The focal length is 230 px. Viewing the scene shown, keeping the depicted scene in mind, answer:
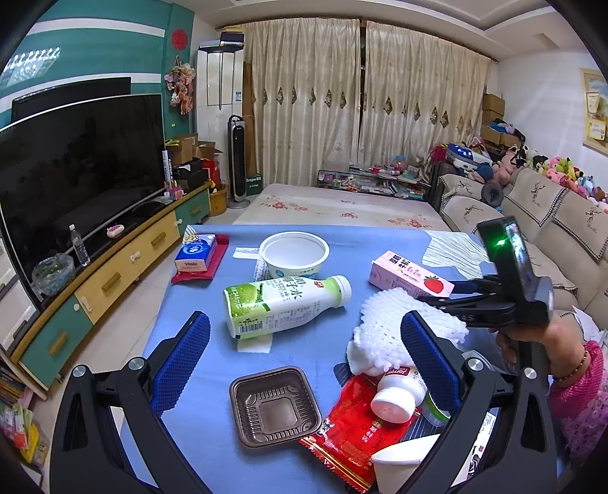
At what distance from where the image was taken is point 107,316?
1.022m

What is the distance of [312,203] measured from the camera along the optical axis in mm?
2041

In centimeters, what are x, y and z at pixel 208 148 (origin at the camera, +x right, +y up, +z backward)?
(-89.2, 98.3, -195.3)

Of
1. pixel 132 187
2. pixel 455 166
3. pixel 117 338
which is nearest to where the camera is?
pixel 117 338

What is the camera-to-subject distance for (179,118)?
6.090 ft

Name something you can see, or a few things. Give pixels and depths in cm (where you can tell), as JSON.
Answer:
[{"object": "white paper cup", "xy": [399, 467]}, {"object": "TV cabinet", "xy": [125, 266], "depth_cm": 111.9}, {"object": "green-and-white drink bottle", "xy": [281, 304], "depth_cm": 23.4}, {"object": "brown plastic tray", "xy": [276, 407], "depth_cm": 17.1}, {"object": "white bowl", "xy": [295, 255], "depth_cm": 32.7}, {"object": "red wrapper", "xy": [353, 429], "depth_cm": 14.6}]

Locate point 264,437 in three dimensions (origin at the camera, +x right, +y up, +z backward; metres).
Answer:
(-0.030, -0.149, -0.141)

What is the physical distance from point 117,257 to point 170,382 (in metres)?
1.410

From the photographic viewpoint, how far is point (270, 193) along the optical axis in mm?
2271

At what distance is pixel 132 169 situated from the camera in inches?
51.67

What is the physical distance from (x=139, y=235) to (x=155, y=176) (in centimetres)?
61.8

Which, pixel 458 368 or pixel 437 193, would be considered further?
pixel 437 193

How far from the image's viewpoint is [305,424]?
0.494 ft

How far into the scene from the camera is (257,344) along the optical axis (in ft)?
0.799

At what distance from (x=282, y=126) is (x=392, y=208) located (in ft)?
5.122

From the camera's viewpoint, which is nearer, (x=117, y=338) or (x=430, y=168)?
(x=117, y=338)

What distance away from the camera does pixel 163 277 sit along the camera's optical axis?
1382mm

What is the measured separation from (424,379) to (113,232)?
5.018ft
